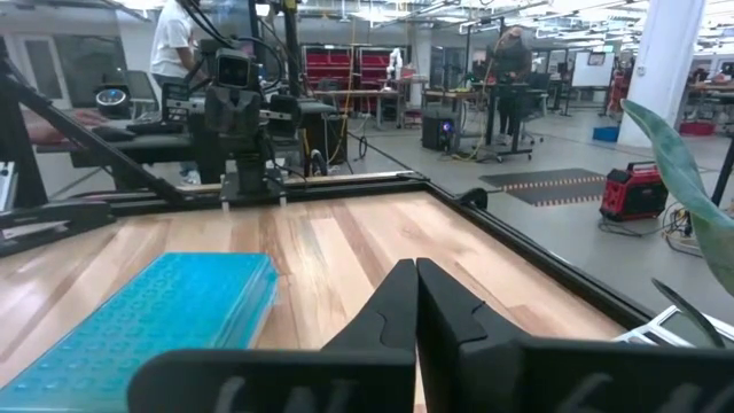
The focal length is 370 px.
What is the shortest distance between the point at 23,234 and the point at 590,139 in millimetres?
5869

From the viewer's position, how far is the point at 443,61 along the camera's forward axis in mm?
4809

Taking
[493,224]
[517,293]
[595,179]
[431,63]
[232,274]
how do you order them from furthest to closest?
1. [431,63]
2. [595,179]
3. [493,224]
4. [517,293]
5. [232,274]

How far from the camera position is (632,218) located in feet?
9.48

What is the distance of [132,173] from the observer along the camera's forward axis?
0.68 meters

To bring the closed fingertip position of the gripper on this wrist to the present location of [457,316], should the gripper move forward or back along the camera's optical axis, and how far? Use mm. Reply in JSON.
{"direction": "back", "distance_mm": 42}

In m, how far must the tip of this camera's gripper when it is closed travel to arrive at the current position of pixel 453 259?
0.41

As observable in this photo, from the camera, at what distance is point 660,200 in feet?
9.41

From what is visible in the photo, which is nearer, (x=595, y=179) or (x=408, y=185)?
(x=408, y=185)

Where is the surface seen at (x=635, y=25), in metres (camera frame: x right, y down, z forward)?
(3.619, -2.504, 4.986)

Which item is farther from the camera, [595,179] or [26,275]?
[595,179]

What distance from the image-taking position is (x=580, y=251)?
2.39 meters

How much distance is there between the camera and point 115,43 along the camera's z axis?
3.85 metres

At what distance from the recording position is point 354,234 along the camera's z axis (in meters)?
0.58

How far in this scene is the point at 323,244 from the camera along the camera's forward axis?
0.55 m

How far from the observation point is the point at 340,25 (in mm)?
4749

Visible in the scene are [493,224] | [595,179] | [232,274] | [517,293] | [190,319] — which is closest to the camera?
[190,319]

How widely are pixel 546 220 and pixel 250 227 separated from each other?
274.3 cm

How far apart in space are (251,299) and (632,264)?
101.76 inches

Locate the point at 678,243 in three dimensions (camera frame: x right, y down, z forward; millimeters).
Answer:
(2103, 240, 2497)

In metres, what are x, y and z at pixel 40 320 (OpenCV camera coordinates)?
(-0.342, 0.116, 0.377)

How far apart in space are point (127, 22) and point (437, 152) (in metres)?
3.71

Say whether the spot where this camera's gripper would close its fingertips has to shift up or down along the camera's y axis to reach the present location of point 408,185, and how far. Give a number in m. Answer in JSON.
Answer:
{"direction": "up", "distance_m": 0.070}

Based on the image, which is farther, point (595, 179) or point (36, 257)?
point (595, 179)

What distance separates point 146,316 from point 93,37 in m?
4.77

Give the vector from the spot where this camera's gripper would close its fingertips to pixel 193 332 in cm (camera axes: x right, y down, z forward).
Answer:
(-14.4, 7.4, 16.5)

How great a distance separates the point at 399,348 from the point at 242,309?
0.939ft
